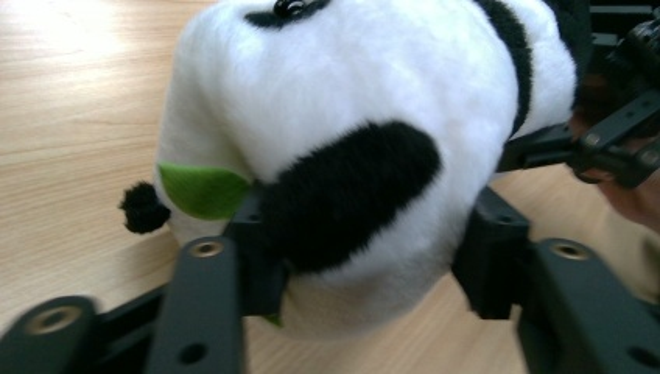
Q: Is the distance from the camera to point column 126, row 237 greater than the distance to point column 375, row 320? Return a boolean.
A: true
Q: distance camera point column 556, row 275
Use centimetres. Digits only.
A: 6.2
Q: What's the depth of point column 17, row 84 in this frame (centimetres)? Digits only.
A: 18.4
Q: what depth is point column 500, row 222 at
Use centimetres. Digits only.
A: 7.5
